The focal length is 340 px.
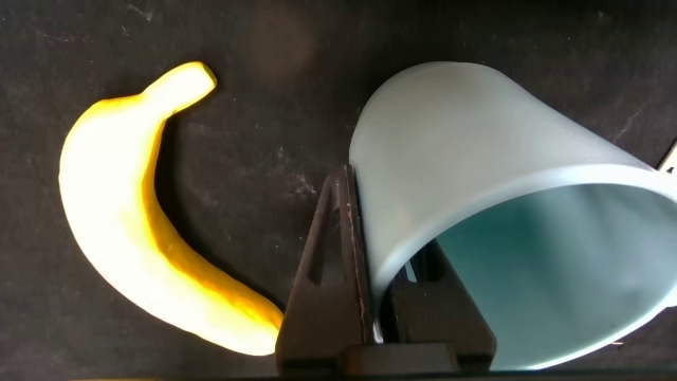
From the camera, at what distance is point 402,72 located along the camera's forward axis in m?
0.144

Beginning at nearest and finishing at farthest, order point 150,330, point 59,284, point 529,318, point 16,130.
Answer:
point 529,318 → point 16,130 → point 59,284 → point 150,330

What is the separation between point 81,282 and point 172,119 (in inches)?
4.95

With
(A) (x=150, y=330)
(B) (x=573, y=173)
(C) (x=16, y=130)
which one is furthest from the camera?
(A) (x=150, y=330)

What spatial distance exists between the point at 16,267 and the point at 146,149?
12.8cm

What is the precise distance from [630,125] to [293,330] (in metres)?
0.200

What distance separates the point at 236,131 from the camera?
0.514 ft

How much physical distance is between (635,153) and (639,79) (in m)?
0.044

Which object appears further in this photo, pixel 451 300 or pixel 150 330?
pixel 150 330

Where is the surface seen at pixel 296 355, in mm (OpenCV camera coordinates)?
(-7, 32, 66)

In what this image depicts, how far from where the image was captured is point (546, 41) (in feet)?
0.479

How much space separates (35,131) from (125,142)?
0.051m

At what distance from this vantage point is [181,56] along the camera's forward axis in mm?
137

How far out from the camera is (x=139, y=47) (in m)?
0.133

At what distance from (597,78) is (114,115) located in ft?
0.689

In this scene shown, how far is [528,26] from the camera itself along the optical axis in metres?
0.142

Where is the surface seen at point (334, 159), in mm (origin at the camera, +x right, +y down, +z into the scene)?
(1, -15, 169)

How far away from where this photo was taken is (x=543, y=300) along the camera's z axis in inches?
4.58

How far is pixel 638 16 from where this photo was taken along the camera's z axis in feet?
0.469

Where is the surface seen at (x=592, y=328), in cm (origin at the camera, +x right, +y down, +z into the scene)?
(7.9, 4.2, 10.3)

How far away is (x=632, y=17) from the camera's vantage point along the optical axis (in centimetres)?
14.3

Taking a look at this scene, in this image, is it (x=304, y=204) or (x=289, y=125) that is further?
(x=304, y=204)

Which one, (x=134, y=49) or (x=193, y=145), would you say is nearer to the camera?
(x=134, y=49)
